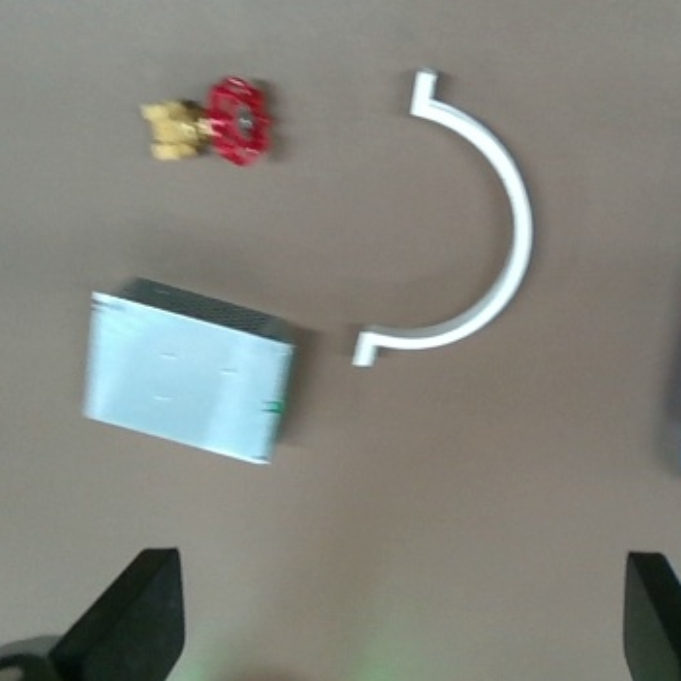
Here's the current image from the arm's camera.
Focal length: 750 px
Suppose the perforated metal box at (187, 367) gets nudged to the right in the picture; would it end up more centred?
A. no B. yes
B
From the viewpoint of someone looking back toward the camera, is the perforated metal box at (187, 367) on their right or left?
A. right B. left
A
